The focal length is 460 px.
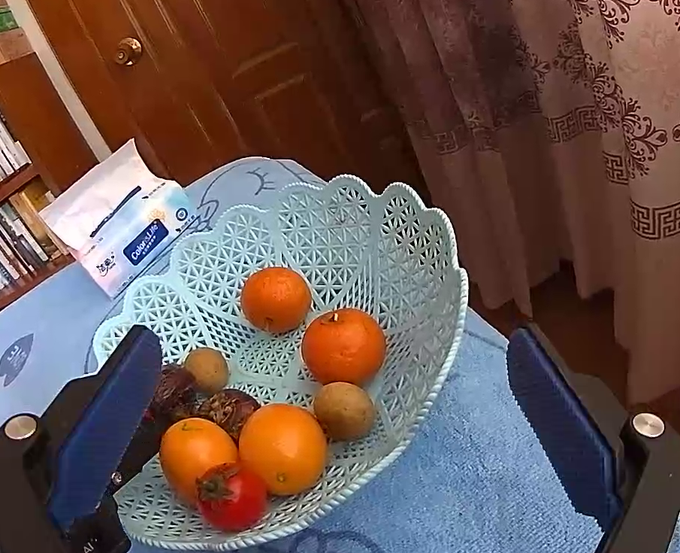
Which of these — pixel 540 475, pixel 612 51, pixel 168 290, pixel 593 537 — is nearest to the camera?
pixel 593 537

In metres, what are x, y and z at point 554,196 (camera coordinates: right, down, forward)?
(0.433, -0.148, 0.850)

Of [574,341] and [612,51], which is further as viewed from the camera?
[574,341]

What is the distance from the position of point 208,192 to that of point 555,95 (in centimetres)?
58.3

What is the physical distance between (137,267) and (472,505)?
0.365m

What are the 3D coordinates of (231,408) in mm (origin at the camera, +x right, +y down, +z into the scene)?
(-52, 66, 217)

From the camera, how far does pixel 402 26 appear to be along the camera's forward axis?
70.8 cm

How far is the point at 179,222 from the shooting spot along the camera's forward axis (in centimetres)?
43.4

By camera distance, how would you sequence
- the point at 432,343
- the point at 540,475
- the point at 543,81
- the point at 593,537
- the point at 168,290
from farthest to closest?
1. the point at 543,81
2. the point at 168,290
3. the point at 432,343
4. the point at 540,475
5. the point at 593,537

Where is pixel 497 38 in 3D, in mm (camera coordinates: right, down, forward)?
(282, -405, 698)

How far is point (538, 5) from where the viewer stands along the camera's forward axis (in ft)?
1.920

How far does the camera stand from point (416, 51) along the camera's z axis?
2.394 ft

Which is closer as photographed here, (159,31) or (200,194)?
(200,194)

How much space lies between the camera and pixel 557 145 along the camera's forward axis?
0.732m

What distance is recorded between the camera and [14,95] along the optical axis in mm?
843

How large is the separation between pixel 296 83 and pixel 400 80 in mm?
358

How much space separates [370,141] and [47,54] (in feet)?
3.104

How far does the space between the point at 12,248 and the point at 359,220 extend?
1.281 metres

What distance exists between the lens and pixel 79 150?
1068 millimetres

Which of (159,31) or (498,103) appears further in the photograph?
(159,31)

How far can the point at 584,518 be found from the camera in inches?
5.20

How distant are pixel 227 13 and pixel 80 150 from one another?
1.775 ft

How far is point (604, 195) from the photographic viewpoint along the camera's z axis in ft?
2.524
